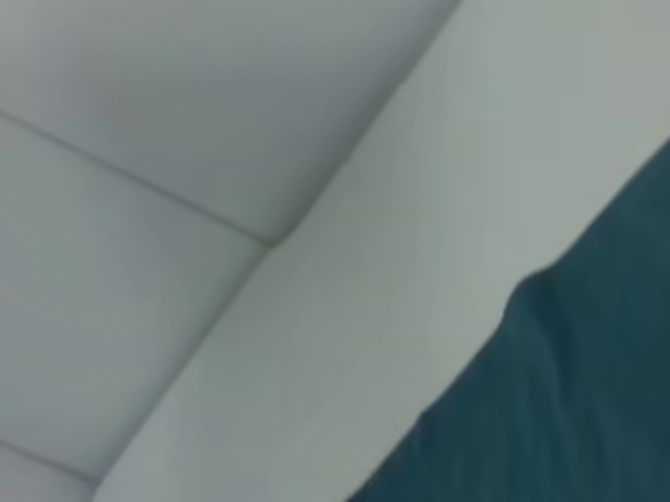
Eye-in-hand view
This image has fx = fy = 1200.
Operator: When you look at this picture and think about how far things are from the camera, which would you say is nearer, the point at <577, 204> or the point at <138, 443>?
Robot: The point at <577, 204>.
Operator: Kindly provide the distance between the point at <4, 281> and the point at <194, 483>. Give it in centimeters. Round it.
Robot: Approximately 27cm.
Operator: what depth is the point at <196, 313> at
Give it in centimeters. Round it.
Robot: Approximately 112cm.
